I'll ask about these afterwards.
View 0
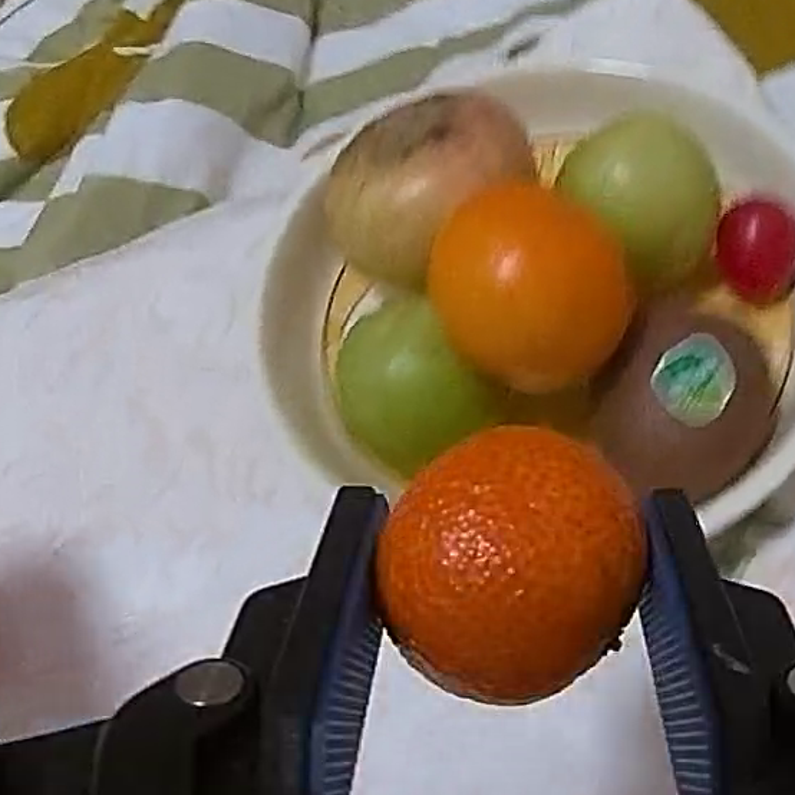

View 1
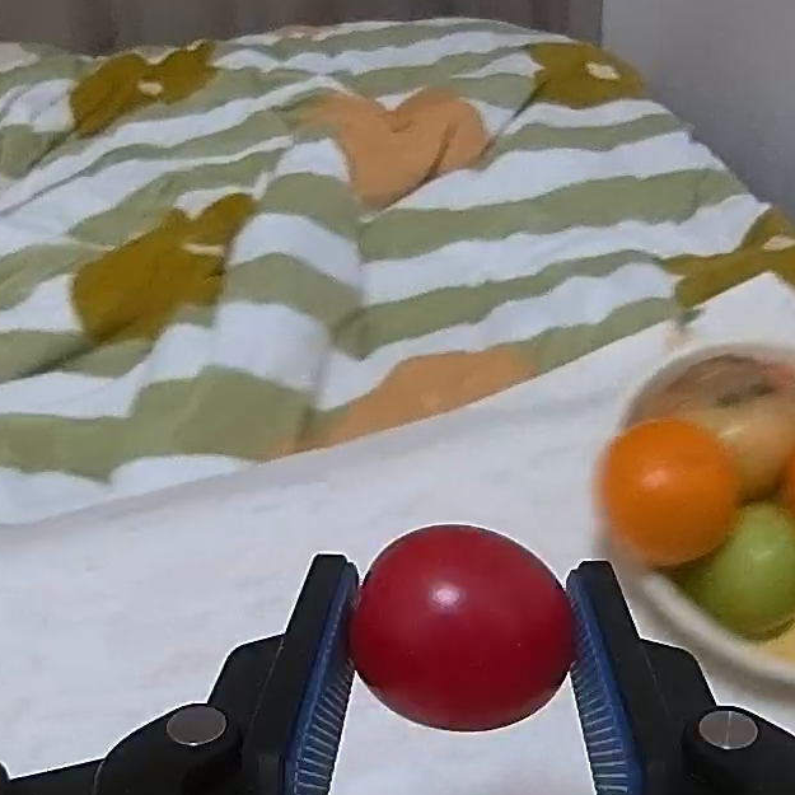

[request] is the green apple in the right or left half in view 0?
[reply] right
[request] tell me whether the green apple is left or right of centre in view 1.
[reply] right
